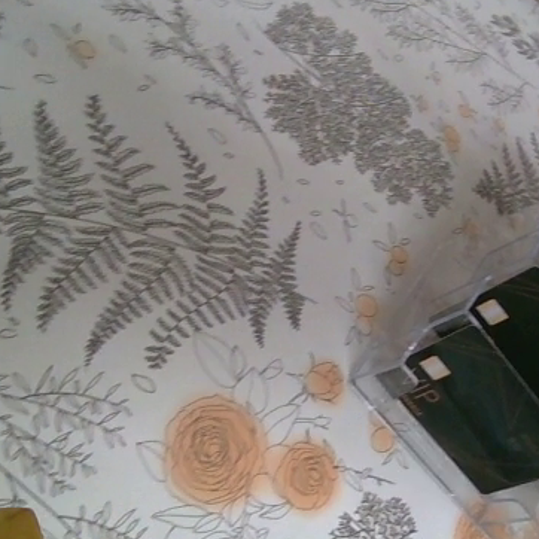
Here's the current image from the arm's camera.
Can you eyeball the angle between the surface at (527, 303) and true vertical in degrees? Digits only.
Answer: 20
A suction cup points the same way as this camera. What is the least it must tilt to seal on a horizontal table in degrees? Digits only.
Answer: 35
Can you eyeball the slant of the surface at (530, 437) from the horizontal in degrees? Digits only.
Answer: 72
